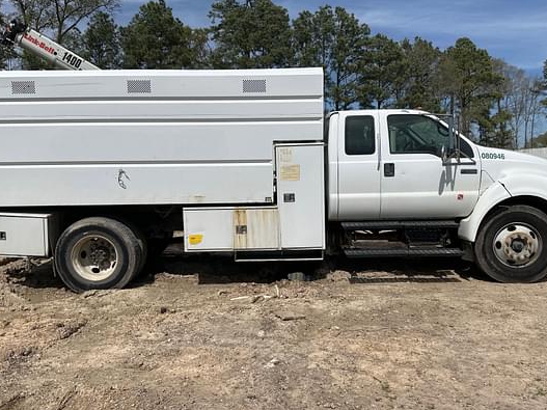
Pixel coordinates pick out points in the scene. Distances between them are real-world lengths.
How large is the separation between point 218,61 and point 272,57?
4.01m

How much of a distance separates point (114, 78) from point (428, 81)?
150ft

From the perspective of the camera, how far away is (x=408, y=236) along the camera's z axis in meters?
6.69

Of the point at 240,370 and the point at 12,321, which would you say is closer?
the point at 240,370

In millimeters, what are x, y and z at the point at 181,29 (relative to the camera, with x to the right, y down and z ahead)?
(-5945, -11293, 31665)

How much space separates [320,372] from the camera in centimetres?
403

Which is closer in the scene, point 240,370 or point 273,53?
point 240,370

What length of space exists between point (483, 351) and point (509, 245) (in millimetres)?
2613

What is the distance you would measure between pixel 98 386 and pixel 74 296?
288cm

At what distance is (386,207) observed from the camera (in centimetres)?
662

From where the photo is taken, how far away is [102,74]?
6.05 m

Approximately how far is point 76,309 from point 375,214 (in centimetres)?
393

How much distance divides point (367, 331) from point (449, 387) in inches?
48.7

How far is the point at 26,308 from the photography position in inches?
232

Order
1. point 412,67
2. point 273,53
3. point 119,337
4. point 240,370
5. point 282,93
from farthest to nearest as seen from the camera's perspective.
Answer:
point 412,67 > point 273,53 > point 282,93 > point 119,337 > point 240,370

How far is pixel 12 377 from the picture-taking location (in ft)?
13.2

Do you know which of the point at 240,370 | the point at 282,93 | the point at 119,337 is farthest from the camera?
the point at 282,93

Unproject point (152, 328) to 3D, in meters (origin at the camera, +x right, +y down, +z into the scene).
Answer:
(-1.25, 1.27, 5.12)

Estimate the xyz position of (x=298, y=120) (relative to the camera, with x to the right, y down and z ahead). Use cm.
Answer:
(31, -105, 614)

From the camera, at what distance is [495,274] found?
21.8ft

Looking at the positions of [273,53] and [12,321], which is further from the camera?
[273,53]

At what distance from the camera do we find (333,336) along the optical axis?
4.81m

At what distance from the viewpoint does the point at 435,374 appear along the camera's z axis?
3999 mm
